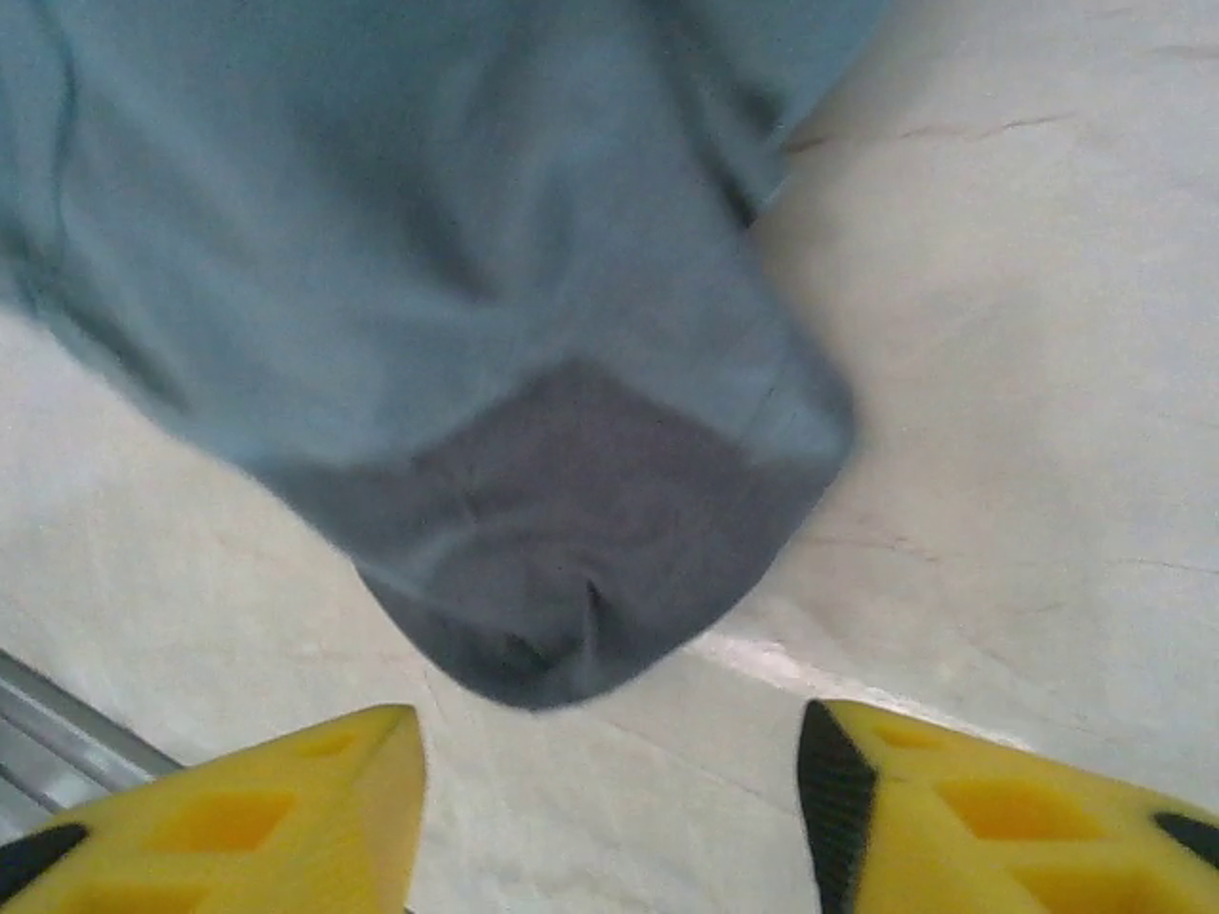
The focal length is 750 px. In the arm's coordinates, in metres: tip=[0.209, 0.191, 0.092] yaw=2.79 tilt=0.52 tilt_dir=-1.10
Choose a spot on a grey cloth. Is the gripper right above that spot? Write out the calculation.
Grey cloth: at (557, 467)
Spot straight below the gripper: (747, 583)
Gap right in the image ~ -0.045 m
Gap up in the image ~ 0.024 m
Image right, in the arm's axes = (cos(yaw), sin(yaw)) = (cos(2.79), sin(2.79)) = (-0.939, 0.344)
Image up, in the arm's axes = (-sin(yaw), cos(yaw)) = (-0.344, -0.939)
Move = gap right * image right + gap up * image up = -0.045 * (-0.939, 0.344) + 0.024 * (-0.344, -0.939) = (0.034, -0.038) m
Target = tip + move = (0.209, 0.191) + (0.034, -0.038) = (0.243, 0.153) m
Distance to move = sqrt(0.034**2 + (-0.038)**2) = 0.051 m
Lined up (within 0.02 m)? 0.051 >= 0.02, so no
